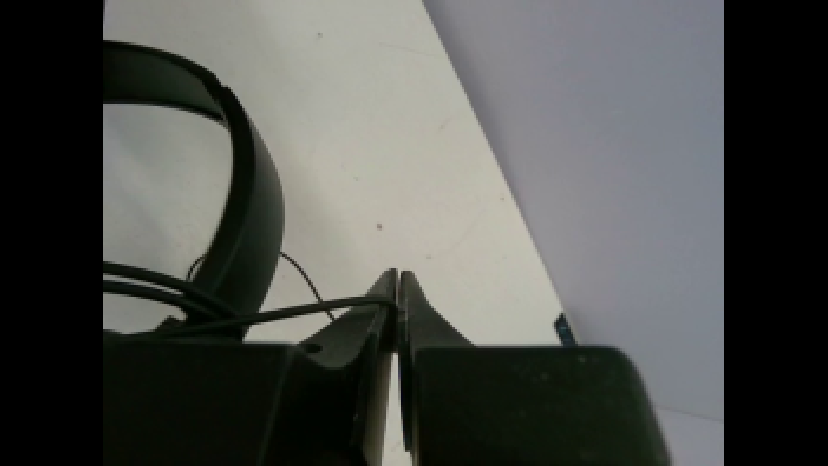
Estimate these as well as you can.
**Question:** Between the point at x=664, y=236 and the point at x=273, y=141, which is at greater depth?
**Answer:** point at x=664, y=236

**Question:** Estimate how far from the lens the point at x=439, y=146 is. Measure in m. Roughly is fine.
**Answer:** 0.47

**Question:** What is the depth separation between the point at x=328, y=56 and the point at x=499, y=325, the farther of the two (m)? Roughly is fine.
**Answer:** 0.11

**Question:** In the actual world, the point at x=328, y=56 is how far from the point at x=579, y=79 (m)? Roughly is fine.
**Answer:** 0.27

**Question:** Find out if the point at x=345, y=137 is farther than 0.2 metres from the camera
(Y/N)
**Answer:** Y

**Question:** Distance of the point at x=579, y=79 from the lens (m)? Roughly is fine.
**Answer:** 0.42

